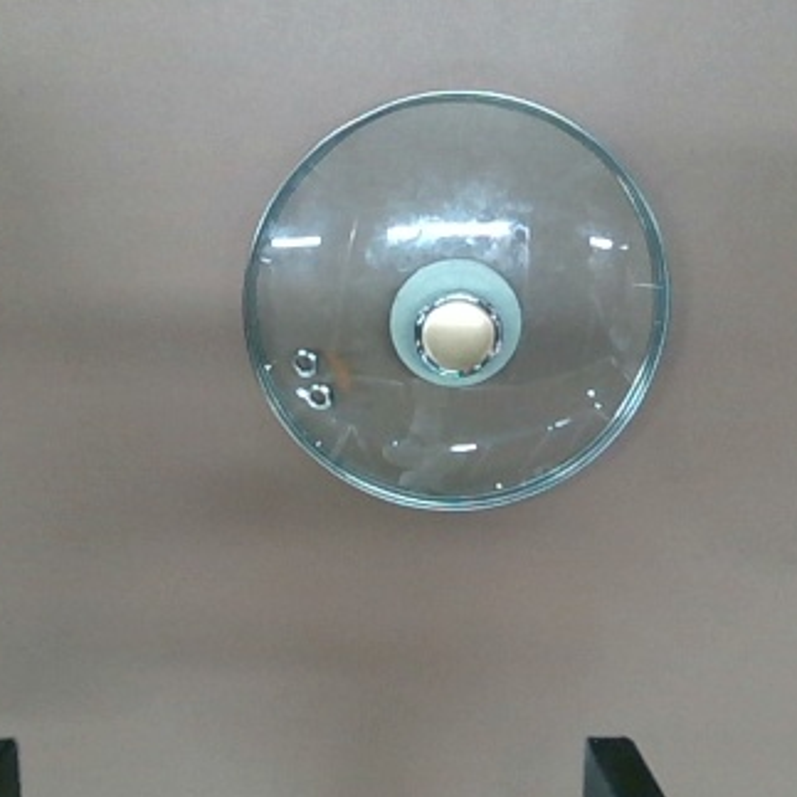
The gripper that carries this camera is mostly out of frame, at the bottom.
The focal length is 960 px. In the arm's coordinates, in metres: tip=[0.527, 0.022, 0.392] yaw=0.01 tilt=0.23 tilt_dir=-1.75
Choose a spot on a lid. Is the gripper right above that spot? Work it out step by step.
Lid: at (460, 289)
Where the gripper would land: (375, 293)
Gap right in the image ≈ 0.045 m
Gap up in the image ≈ 0.009 m
Image right, in the arm's axes = (cos(yaw), sin(yaw)) = (cos(0.01), sin(0.01)) = (1.000, 0.010)
Image up, in the arm's axes = (-sin(yaw), cos(yaw)) = (-0.010, 1.000)
Move = gap right × image right + gap up × image up = 0.045 × (1.000, 0.010) + 0.009 × (-0.010, 1.000) = (0.045, 0.009) m
Target = tip + move = (0.527, 0.022) + (0.045, 0.009) = (0.572, 0.031) m
Distance to move = √(0.045² + 0.009²) = 0.046 m
Lined up (within 0.02 m)? 0.046 ≥ 0.02, so no
